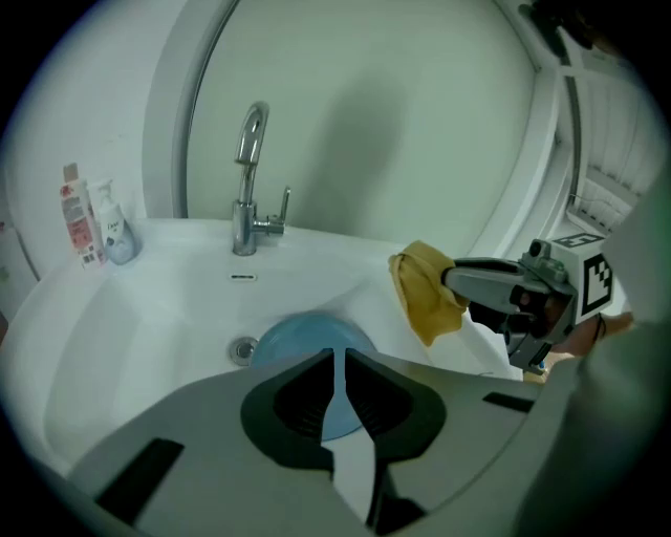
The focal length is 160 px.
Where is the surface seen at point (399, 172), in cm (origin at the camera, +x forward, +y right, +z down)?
(48.7, 22.2, -34.6)

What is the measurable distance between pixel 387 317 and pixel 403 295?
0.197 metres

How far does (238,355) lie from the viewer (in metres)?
0.263

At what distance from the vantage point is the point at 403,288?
161 millimetres

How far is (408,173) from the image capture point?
0.496 metres

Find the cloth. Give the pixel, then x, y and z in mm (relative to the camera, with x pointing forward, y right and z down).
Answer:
(425, 297), at (155, 93, 29)

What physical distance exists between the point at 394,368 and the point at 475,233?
1210 mm

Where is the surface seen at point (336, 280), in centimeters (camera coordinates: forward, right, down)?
(36.2, -0.3, 2.3)

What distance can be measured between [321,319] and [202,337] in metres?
0.263

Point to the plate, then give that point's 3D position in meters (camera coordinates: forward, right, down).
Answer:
(306, 339), at (0.322, -0.066, 0.148)

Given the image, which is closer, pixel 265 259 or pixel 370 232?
pixel 265 259

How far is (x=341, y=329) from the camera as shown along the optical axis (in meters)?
0.351

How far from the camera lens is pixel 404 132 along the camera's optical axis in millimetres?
403

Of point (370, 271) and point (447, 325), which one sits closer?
point (447, 325)

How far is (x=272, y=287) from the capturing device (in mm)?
311

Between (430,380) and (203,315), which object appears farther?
(203,315)

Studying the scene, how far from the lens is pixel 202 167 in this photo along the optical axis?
1.036 ft

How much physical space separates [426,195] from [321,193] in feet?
1.427

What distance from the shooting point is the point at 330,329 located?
34.7 cm
